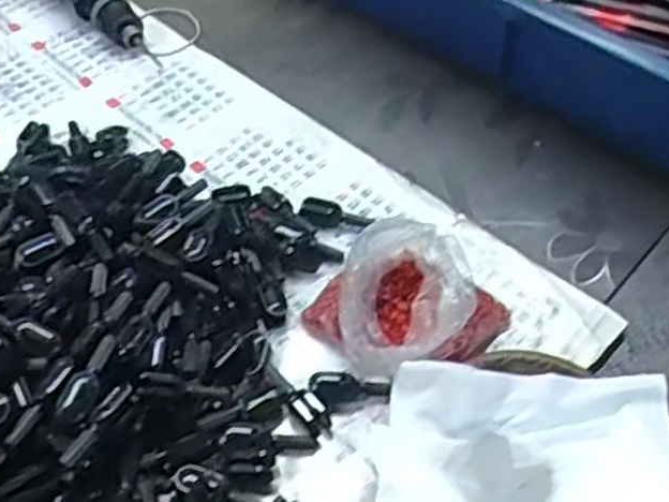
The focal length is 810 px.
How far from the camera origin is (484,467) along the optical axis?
35.8 cm

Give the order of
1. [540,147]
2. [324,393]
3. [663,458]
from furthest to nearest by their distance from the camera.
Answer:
[540,147], [324,393], [663,458]

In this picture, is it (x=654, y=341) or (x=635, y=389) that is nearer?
(x=635, y=389)

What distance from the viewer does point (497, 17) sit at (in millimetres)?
484

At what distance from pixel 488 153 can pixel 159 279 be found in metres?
0.221

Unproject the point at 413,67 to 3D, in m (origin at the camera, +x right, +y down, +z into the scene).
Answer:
(0.053, -0.125, 0.548)

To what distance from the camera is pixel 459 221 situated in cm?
45.5

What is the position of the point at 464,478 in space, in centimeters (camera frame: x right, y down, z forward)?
(5.7, 10.0, 35.4)

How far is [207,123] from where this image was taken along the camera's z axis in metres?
0.512

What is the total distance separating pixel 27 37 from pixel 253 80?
168mm

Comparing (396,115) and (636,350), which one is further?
(396,115)

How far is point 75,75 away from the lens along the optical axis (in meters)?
0.542

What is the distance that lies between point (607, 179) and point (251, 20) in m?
0.278

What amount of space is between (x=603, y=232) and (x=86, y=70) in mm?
349

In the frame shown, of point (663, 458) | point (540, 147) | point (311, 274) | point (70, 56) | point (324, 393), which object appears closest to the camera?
point (663, 458)

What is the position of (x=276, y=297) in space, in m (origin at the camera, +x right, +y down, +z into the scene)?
(-0.030, 0.024, 0.418)

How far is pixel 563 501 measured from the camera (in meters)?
0.345

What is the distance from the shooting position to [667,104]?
17.10 inches

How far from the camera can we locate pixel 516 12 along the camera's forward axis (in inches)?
18.42

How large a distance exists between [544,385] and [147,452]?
0.595 ft

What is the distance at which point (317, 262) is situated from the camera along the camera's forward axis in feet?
1.445

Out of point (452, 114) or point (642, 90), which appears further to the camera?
point (452, 114)
